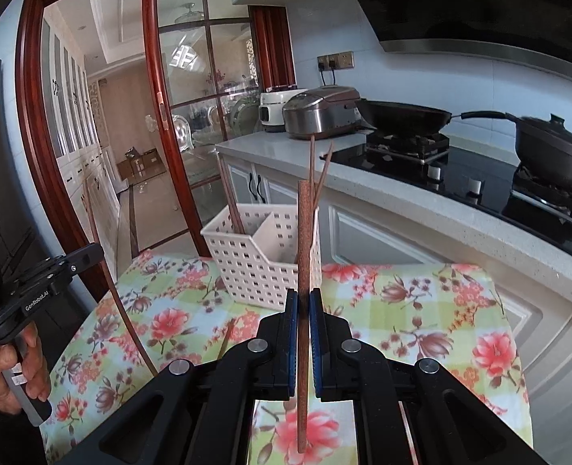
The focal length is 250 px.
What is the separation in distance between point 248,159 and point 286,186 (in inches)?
8.43

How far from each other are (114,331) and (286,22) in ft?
5.580

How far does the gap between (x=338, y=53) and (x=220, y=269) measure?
47.39 inches

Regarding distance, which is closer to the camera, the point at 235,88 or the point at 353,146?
the point at 353,146

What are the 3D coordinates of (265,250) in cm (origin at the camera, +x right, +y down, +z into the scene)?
(-3.1, 2.8, 37.8)

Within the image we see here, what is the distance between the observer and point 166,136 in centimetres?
116.9

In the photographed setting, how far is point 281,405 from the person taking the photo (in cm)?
24.8

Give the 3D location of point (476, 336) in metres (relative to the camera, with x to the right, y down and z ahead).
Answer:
(0.274, 0.151, 0.258)

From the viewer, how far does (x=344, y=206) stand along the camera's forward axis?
639 mm

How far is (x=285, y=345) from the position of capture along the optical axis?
8.0cm

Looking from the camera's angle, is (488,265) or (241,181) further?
(241,181)

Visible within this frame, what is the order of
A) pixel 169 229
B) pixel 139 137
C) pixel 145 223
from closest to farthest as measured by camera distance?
pixel 169 229, pixel 145 223, pixel 139 137

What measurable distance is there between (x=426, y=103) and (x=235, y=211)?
895mm

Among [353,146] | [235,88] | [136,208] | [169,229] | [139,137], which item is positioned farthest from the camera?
[139,137]

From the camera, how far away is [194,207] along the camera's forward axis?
1.433 meters

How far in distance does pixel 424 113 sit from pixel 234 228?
1.739 feet

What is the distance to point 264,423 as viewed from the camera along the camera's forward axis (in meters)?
0.229

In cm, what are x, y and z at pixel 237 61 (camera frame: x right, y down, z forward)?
(-31.3, -104.5, 125.0)

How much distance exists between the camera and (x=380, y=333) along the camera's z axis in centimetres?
31.1

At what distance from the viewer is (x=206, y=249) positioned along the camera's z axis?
62.31 inches

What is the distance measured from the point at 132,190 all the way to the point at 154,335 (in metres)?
4.394

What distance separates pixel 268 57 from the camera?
1.274 metres

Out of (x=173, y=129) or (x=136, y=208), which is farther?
(x=136, y=208)
